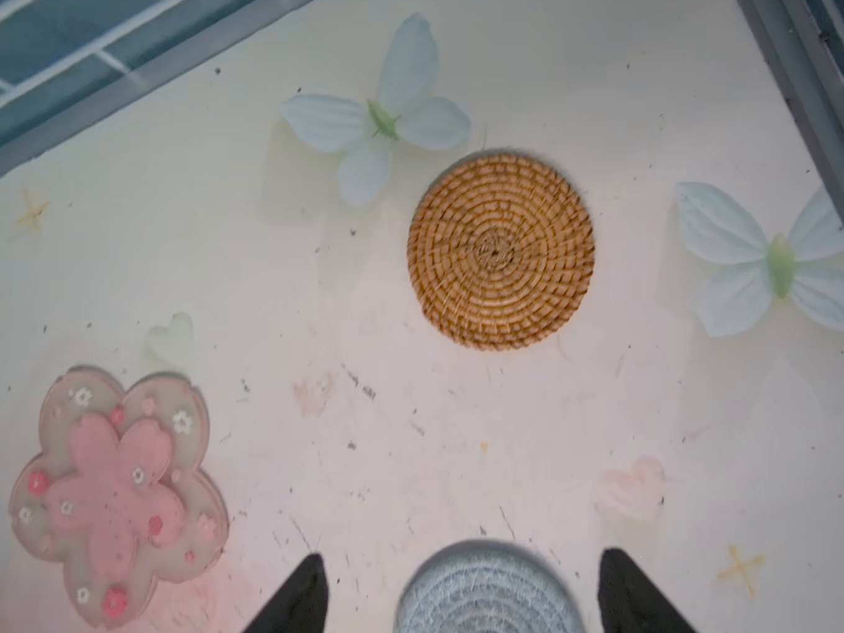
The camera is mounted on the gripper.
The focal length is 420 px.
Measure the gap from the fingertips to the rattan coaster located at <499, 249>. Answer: Approximately 185mm
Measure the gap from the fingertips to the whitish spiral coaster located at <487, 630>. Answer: Approximately 187mm
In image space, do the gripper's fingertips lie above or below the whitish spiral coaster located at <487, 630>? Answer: Above
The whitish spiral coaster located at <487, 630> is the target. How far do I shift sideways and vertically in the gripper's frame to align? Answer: 19mm to the right; 167mm down
